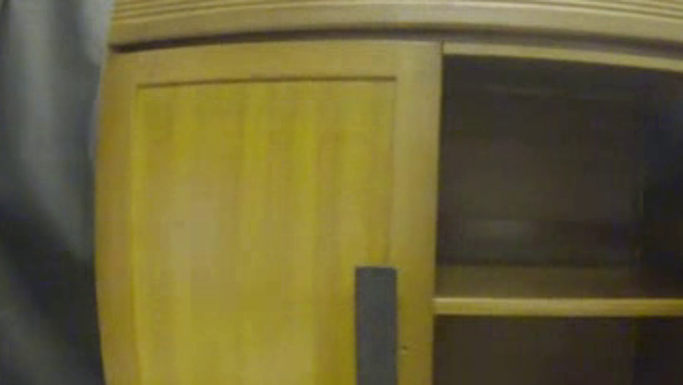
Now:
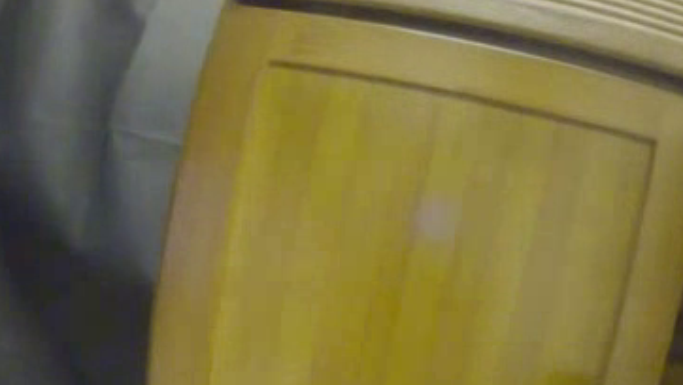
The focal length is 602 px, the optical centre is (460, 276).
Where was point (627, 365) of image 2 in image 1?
moved
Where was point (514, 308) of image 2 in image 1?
moved
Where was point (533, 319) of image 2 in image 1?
moved
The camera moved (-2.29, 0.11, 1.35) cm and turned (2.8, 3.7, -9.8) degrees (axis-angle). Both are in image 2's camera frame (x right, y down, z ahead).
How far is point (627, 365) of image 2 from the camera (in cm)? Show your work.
Same point in image 1: it moved, so can't triangulate
Depth by eye ≈ 20.7 cm
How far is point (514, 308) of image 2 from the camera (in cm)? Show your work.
Same point in image 1: it moved, so can't triangulate
Depth by eye ≈ 20.0 cm
